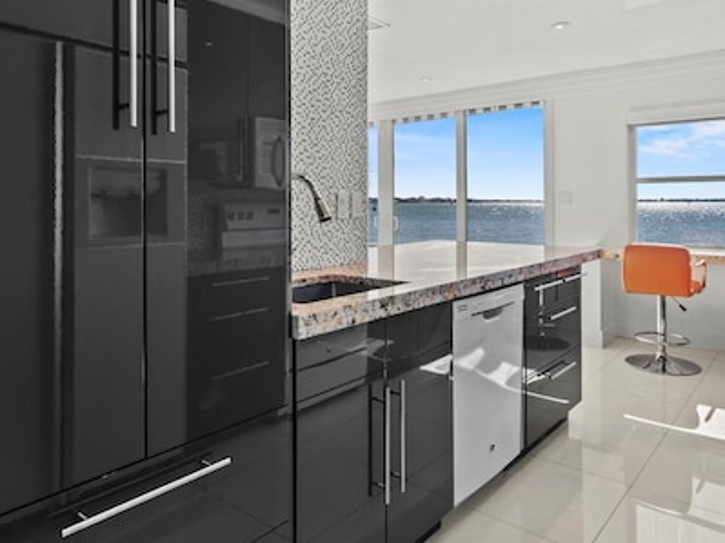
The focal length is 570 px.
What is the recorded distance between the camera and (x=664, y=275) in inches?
164

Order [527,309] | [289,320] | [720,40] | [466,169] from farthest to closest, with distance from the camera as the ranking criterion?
[466,169]
[720,40]
[527,309]
[289,320]

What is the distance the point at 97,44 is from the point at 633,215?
5245mm

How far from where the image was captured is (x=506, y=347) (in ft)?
7.82

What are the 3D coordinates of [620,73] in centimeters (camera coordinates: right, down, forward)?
(234, -181, 510)

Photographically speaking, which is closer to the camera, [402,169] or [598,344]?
[598,344]

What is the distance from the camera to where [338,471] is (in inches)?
64.4

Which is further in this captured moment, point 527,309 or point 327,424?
point 527,309

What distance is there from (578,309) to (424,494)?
1.57m

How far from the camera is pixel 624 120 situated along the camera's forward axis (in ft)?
16.9

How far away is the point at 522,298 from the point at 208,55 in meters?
1.77

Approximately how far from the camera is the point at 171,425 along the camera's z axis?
1.18 meters

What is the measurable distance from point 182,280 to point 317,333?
17.0 inches

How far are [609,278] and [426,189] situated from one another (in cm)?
252

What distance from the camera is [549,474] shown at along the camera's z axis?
2656mm

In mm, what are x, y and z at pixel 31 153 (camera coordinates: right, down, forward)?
(-555, -199, 923)

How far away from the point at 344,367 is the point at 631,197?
455 cm

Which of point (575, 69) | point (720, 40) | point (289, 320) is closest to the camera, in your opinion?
point (289, 320)

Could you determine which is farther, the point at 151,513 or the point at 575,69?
the point at 575,69

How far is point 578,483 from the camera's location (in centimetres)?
258

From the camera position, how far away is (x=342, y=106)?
268cm

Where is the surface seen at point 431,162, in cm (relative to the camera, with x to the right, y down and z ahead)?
(83, -133, 681)

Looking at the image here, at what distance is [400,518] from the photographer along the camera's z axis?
6.23ft
